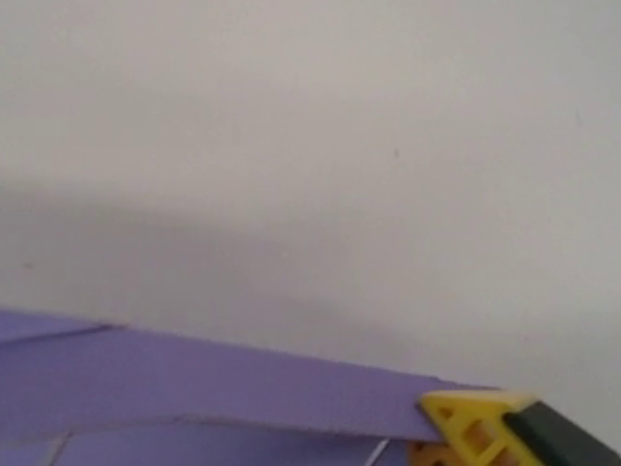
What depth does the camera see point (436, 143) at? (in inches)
18.3 inches
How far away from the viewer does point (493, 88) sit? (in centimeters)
51.8 centimeters
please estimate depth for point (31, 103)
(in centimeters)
30.4 centimeters
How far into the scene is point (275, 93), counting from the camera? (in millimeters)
392 millimeters
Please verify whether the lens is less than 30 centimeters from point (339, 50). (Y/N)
N
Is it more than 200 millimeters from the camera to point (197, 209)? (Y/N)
Y
